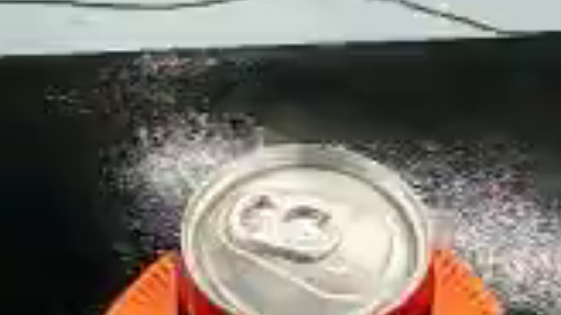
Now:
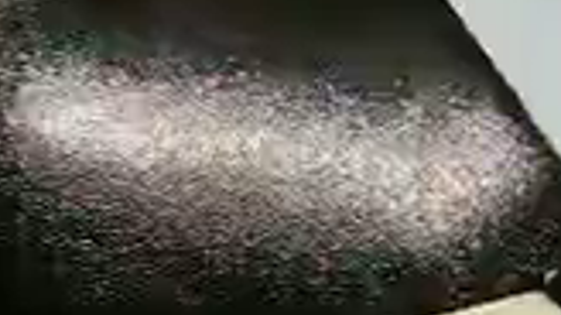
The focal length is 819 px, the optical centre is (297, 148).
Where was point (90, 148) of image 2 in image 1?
out of view
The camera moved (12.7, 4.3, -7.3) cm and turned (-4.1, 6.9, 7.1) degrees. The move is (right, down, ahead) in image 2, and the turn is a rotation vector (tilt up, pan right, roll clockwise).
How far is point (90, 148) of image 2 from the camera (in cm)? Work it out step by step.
Same point in image 1: out of view, so can't triangulate
Estimated depth ≈ 42.4 cm
